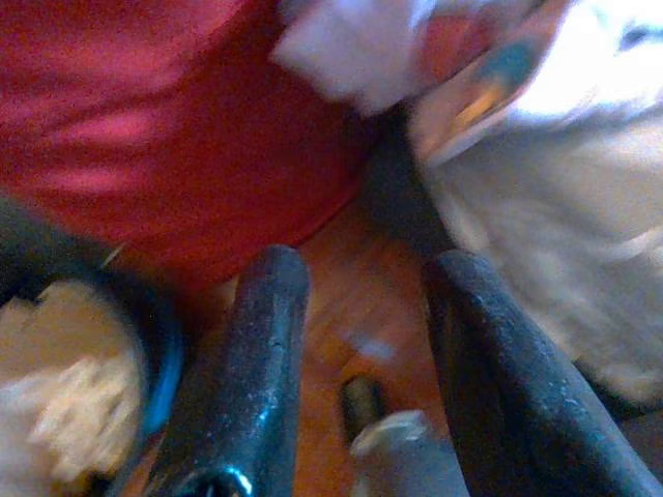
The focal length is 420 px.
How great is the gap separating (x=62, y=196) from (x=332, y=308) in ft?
1.44

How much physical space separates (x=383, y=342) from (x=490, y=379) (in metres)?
0.61

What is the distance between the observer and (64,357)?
19.85 inches

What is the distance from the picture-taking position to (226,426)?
0.05 m

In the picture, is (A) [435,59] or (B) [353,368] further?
(B) [353,368]

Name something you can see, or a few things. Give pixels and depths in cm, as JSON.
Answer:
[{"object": "red pillow", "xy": [155, 114], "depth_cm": 27.8}, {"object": "wooden floor", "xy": [352, 299], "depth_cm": 67.3}, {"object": "blue-rimmed container", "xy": [73, 382], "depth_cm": 51.0}]

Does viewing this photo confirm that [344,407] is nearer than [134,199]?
No

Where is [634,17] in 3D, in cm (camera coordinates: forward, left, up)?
(22.1, -16.2, 12.3)

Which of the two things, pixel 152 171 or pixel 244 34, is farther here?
pixel 152 171

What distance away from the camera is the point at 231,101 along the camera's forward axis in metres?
0.32

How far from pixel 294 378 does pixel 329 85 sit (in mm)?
271

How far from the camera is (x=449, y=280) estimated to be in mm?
85

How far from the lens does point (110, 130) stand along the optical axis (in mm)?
264

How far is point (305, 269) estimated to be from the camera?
0.308 feet

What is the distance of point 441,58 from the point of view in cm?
27.2

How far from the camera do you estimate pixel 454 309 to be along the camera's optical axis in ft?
0.26

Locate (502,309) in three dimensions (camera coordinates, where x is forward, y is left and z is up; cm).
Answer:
(7.1, -2.9, -1.0)

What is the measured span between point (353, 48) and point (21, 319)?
18.17 inches
